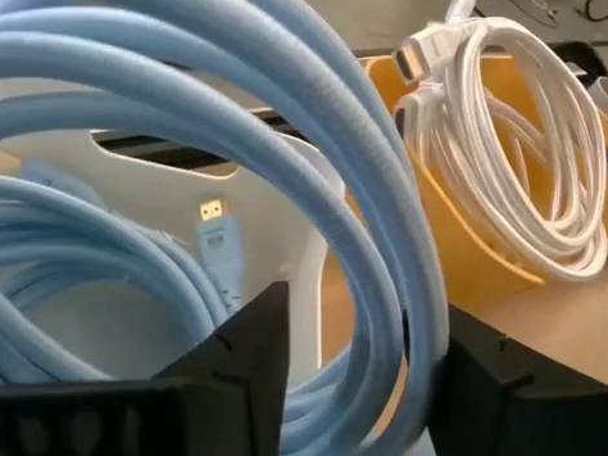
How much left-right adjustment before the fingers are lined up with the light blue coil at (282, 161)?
1.5 cm left
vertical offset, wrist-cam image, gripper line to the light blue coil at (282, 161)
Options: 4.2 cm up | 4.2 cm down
4.2 cm up
